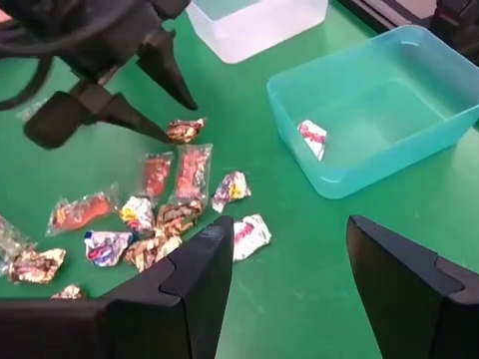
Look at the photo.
how much further does the gripper need to advance to be level with the teal translucent rectangular plastic bin at [389, 105]
In metres, please. 0.278 m.
lateral offset of the teal translucent rectangular plastic bin at [389, 105] from the gripper fingers? In metres, please. Right 0.126 m.
What's the end-effector-frame vertical offset between the gripper's line and the teal translucent rectangular plastic bin at [389, 105]? In metres, please. Up 0.005 m.
